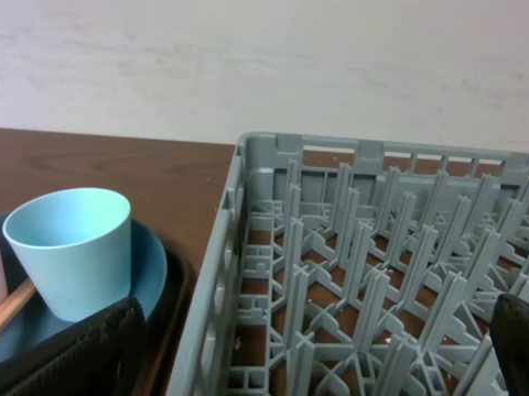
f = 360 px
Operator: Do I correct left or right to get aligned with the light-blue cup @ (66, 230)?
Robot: Left.
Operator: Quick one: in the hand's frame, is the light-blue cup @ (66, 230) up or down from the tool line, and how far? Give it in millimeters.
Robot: 68 millimeters down.
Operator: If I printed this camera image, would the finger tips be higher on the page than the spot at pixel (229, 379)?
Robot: Yes.
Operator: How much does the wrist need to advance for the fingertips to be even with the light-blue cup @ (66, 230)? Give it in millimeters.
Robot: Approx. 169 millimeters.
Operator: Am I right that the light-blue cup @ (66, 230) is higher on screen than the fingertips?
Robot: Yes.
